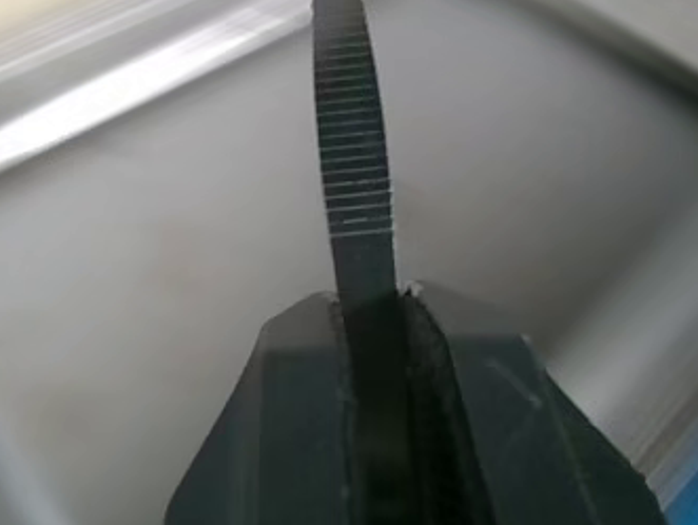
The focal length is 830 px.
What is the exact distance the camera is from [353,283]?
0.306ft

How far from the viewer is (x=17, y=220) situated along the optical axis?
24.2cm

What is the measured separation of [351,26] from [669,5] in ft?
0.85

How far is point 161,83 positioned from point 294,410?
0.732ft

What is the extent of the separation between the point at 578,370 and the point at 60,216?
0.509 ft

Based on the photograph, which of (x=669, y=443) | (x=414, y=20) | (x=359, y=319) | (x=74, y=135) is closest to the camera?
(x=359, y=319)

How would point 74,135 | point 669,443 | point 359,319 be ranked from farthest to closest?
point 74,135 → point 669,443 → point 359,319

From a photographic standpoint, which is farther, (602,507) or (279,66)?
(279,66)

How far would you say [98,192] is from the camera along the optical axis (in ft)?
0.83

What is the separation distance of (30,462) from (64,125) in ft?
0.37

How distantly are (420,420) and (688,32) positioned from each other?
28.8cm

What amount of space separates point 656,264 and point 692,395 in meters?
0.05

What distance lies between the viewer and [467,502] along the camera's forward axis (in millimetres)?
66

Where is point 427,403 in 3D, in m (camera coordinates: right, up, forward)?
(0.007, -0.014, 0.082)

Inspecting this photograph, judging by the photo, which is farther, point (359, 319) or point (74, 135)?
point (74, 135)

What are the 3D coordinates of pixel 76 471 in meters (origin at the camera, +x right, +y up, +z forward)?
(-0.062, -0.048, 0.189)

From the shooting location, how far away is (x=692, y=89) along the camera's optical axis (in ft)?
1.03

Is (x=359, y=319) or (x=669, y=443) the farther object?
(x=669, y=443)

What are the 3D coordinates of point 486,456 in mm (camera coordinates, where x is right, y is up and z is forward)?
(11, -15, 66)

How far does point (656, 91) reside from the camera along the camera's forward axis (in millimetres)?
312

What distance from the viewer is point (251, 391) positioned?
0.241 ft

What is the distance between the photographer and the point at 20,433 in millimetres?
192

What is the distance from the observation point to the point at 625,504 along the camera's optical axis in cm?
6.5
